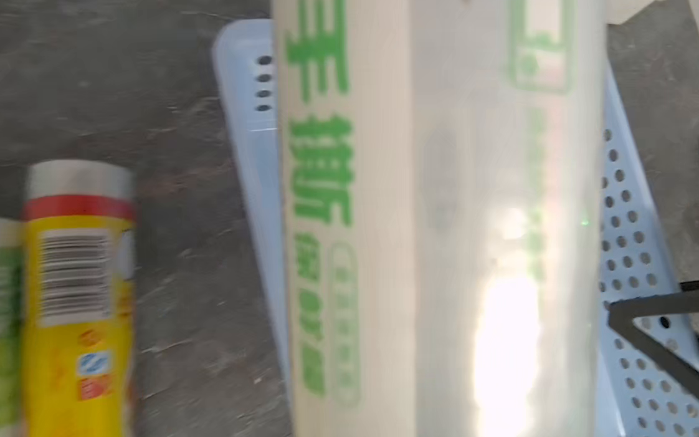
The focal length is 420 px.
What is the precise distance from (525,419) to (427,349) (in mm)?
17

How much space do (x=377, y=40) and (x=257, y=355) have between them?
0.770ft

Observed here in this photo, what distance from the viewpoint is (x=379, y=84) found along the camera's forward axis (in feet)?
0.181

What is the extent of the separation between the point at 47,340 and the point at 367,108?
0.704ft

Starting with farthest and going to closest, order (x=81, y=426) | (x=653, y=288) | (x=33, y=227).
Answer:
(x=653, y=288) → (x=33, y=227) → (x=81, y=426)

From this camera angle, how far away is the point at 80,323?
21.9 cm

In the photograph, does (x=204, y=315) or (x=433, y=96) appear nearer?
(x=433, y=96)

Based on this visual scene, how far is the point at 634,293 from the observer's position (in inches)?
10.73

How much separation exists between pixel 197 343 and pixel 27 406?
2.77 inches

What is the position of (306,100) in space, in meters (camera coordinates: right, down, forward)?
(-0.005, -0.015, 0.061)

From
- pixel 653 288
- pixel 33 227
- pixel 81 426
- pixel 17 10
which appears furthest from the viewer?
pixel 17 10

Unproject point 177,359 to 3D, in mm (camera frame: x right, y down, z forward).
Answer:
(-91, 73, 254)

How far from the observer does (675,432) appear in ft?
0.828

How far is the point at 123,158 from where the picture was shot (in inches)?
10.80

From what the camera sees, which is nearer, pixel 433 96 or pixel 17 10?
pixel 433 96

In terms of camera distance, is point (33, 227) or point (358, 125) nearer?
point (358, 125)

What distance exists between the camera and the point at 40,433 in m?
0.208

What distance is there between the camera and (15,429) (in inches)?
8.15

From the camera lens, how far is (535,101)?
5.2cm

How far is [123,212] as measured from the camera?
24.0 cm

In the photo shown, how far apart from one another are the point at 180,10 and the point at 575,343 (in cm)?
31.4

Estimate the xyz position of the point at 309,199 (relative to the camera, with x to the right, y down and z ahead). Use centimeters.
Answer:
(-0.5, -0.3, 6.2)

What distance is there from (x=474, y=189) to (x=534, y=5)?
0.024 meters
